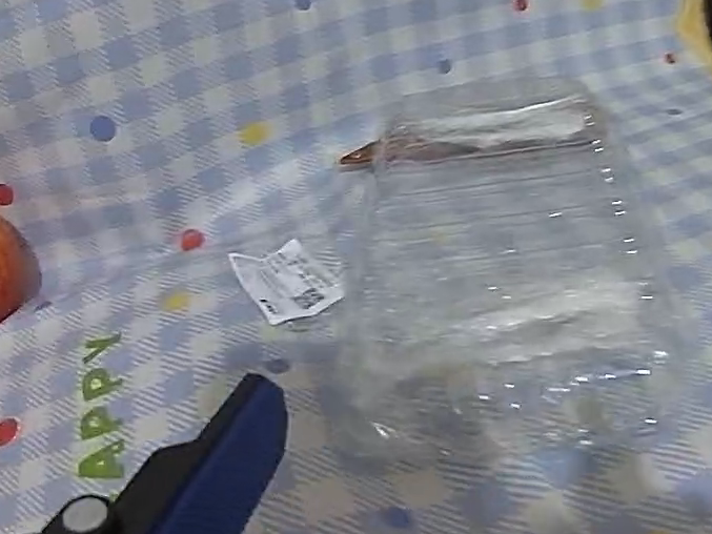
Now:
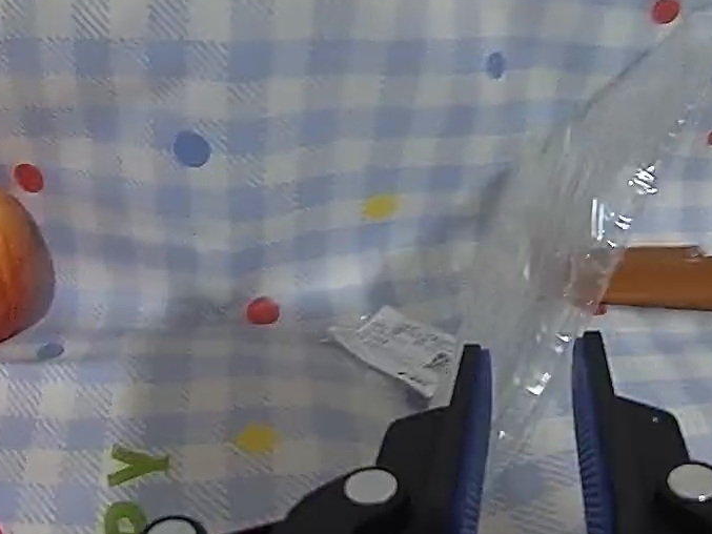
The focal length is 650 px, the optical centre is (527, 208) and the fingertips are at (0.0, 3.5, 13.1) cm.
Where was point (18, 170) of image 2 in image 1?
out of view
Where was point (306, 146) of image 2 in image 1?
[181, 101]
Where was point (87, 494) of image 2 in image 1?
[70, 402]
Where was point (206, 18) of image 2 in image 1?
[85, 33]
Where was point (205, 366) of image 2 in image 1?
[143, 298]
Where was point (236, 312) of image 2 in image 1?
[172, 246]
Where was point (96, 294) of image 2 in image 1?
[70, 268]
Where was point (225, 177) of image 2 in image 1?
[131, 139]
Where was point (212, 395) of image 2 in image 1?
[148, 321]
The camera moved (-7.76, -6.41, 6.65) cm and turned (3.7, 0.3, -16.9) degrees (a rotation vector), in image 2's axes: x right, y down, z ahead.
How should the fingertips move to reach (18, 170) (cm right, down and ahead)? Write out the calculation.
Match in image 1: out of view, so can't triangulate
Estimated depth ≈ 20.8 cm
Right of the camera ≈ -21.2 cm
Down from the camera ≈ -1.6 cm
Offset = (right, down, depth) − fingertips = (-21.2, -1.6, 20.8) − (0.0, 3.5, 13.1) = (-21.2, -5.1, 7.7) cm
Is that point where the fingertips would close? no
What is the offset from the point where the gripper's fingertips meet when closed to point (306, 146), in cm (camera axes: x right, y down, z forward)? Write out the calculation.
Match in image 1: (181, 101)
Lens distortion: too large to triangulate
Estimated depth ≈ 24.7 cm
Right of the camera ≈ -8.8 cm
Down from the camera ≈ -2.4 cm
Offset = (right, down, depth) − fingertips = (-8.8, -2.4, 24.7) − (0.0, 3.5, 13.1) = (-8.8, -5.9, 11.6) cm
Is that point where the fingertips would close? no
